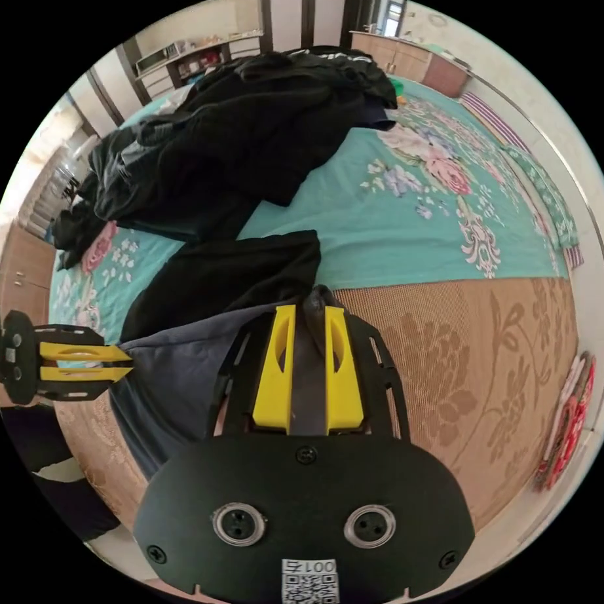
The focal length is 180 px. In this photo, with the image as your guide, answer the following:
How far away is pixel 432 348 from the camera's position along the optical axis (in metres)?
0.188

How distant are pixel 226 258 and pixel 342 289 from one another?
0.411ft

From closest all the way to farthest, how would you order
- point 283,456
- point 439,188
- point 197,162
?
point 283,456, point 197,162, point 439,188

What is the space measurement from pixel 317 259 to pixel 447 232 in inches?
8.14

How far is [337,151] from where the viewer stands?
226 mm

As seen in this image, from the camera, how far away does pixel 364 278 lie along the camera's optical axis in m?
0.197

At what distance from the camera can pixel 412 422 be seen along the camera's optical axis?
0.170 meters

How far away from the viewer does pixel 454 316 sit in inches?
7.74

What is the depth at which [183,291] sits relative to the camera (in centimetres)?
16.4

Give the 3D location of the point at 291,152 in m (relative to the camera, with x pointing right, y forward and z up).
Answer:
(-0.013, 0.189, 0.188)

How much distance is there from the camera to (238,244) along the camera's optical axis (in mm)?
178

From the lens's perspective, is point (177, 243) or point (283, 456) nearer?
point (283, 456)

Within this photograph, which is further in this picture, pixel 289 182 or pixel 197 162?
pixel 289 182

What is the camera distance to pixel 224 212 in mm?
187

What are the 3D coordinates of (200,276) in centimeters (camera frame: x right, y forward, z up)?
(-10.2, 16.8, 2.7)

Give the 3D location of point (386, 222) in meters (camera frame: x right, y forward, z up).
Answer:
(0.105, 0.204, 0.100)

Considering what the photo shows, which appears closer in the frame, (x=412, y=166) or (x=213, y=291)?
(x=213, y=291)

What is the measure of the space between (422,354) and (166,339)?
0.955 ft

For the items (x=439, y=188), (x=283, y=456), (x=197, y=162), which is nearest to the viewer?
(x=283, y=456)

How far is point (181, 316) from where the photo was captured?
16.8 cm

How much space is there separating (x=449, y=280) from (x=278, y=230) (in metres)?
0.237

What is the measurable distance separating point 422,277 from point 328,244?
12.6 centimetres

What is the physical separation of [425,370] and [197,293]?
0.893 ft
